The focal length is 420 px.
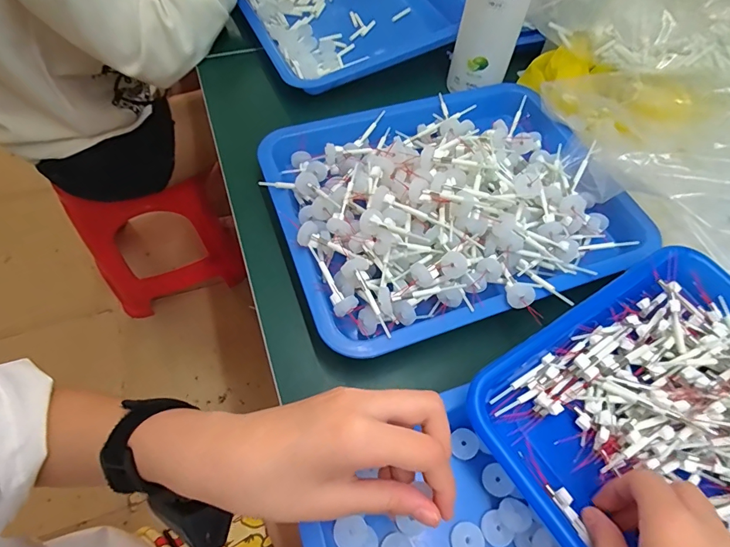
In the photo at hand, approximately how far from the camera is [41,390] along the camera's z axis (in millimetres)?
297

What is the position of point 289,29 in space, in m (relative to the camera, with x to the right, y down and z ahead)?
(-0.103, -0.336, 0.576)

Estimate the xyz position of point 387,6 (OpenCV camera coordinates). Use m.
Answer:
(0.032, -0.377, 0.591)

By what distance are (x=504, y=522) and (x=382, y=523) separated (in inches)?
3.21

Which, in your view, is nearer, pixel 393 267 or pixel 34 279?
pixel 393 267

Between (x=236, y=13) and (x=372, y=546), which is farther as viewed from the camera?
(x=236, y=13)

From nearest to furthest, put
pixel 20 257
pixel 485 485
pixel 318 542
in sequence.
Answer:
pixel 318 542 → pixel 485 485 → pixel 20 257

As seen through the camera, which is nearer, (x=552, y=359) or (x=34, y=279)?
(x=552, y=359)

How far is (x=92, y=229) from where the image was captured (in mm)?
935

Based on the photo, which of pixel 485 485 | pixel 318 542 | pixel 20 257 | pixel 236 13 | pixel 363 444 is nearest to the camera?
pixel 363 444

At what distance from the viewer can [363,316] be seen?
34.1 cm

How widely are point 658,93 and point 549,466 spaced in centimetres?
38.5

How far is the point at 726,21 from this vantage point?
412 millimetres

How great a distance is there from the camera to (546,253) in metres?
0.360

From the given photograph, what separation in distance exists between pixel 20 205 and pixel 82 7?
1.177m

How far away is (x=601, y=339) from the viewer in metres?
0.307

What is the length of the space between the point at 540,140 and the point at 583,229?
0.130 m

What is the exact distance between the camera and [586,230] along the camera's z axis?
1.321 ft

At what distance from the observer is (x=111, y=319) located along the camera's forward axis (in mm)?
1211

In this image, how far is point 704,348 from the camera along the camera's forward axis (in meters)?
0.300

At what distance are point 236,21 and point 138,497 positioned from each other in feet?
3.238

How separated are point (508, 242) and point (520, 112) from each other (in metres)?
0.201

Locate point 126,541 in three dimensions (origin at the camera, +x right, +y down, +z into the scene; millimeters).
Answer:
(-249, 281, 439)
